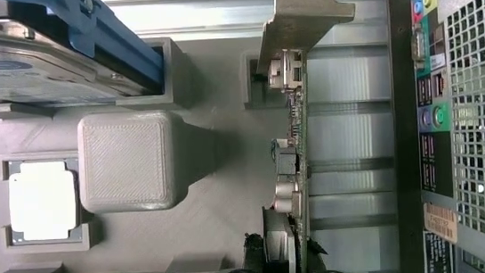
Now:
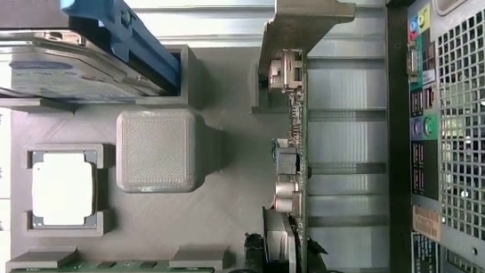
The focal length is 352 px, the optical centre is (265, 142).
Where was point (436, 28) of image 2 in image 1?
[445, 6]
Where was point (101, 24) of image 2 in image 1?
[49, 11]
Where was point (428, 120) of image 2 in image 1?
[438, 110]
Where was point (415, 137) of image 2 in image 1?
[423, 129]
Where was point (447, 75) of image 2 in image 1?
[459, 59]
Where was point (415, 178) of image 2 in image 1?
[425, 174]
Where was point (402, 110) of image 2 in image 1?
[408, 100]
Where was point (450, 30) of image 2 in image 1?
[462, 8]
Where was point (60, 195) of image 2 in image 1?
[40, 208]
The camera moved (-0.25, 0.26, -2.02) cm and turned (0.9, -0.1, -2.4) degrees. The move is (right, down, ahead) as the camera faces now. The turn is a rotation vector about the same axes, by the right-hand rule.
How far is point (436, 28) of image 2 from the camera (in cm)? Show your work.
Same point in image 1: (445, 6)
Lens distortion: small
Corrected for the turn = (445, 6) rotated by (-0.9, 0.1, 2.4) degrees = (450, 20)
Disparity in x = 450 - 436 = 14 px
Pixels from centre = 450 - 265 = 185 px
Depth = (focal length * move right - pixels from centre * move ahead) / disparity = (352 * (-0.25) - 185 * (-2.02)) / 14 = (-88 - (-373.7)) / 14 = 285.7 / 14 = 20.4 cm
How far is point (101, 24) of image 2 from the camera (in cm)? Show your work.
Same point in image 1: (49, 11)
Lens distortion: small
Corrected for the turn = (49, 11) rotated by (-0.9, 0.1, 2.4) degrees = (57, 9)
Disparity in x = 57 - 101 = -44 px
Pixels from centre = 57 - 265 = -208 px
Depth = (focal length * move right - pixels from centre * move ahead) / disparity = (352 * (-0.25) - (-208) * (-2.02)) / (-44) = (-88 - 420.16) / (-44) = -508.16 / (-44) = 11.5 cm
